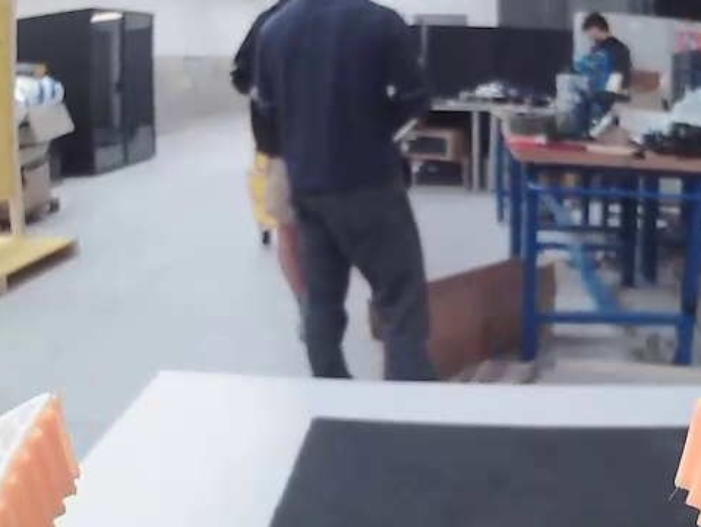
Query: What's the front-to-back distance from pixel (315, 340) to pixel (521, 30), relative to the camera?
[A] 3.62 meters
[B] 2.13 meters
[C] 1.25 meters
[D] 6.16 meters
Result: [A]
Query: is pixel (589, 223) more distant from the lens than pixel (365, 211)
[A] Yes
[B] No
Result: [A]
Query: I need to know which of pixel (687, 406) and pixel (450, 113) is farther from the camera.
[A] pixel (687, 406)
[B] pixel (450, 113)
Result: [B]
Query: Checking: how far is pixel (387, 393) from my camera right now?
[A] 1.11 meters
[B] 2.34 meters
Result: [A]
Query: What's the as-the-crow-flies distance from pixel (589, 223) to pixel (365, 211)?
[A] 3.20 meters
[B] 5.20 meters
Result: [A]
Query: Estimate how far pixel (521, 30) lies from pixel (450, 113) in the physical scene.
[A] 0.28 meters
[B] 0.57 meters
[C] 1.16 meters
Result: [C]
